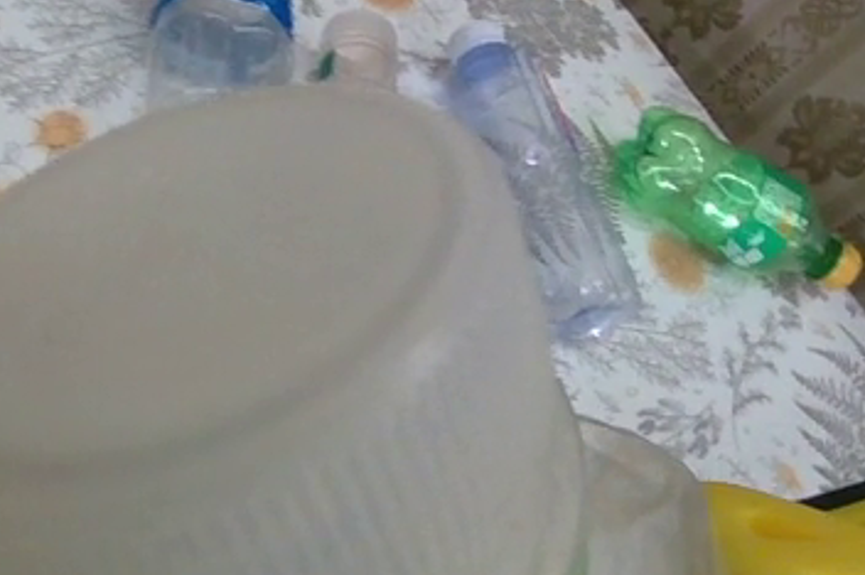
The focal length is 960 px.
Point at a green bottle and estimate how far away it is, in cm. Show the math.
Pixel: (677, 173)
Endpoints: (625, 141), (858, 272)
Apparent size = sqrt((858 - 625)^2 + (272 - 141)^2) = 267 px
Real size: about 16.1 cm
Depth = focal length * real size / apparent size = 960 * 16.1 / 267 = 57.9 cm
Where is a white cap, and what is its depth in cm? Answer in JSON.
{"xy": [475, 35], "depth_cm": 52.5}
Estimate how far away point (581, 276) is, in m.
0.49
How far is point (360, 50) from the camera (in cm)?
46.5
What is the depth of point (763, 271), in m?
0.56
